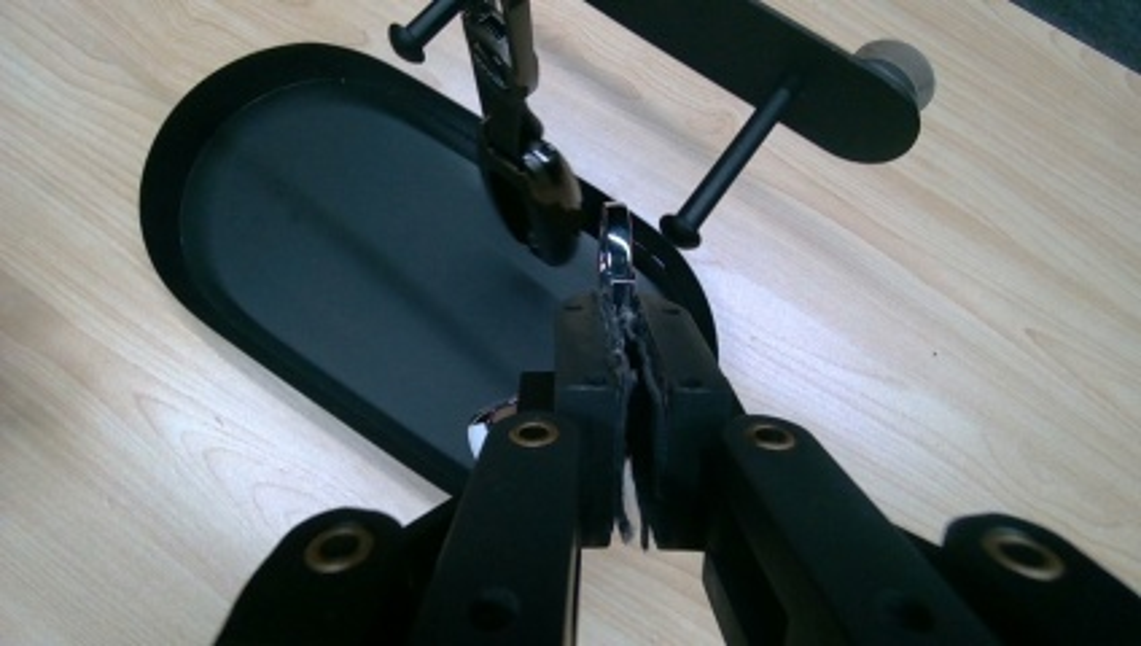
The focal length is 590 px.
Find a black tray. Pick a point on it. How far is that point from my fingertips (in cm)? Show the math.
Where the fingertips would meet: pixel (615, 356), depth ≈ 11.2 cm
Black tray: pixel (329, 246), depth ≈ 30.3 cm
Ahead = object depth − fingertip depth = 30.3 − 11.2 = 19.1 cm
Right of the fingertips ≈ -13.3 cm
Down from the fingertips ≈ -4.6 cm
Total distance = √(ahead² + right² + down²) = √(19.1² + (-13.3)² + (-4.6)²) = 23.7 cm
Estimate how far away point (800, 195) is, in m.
0.317
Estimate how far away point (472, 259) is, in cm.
30.3
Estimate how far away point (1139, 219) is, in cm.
31.9
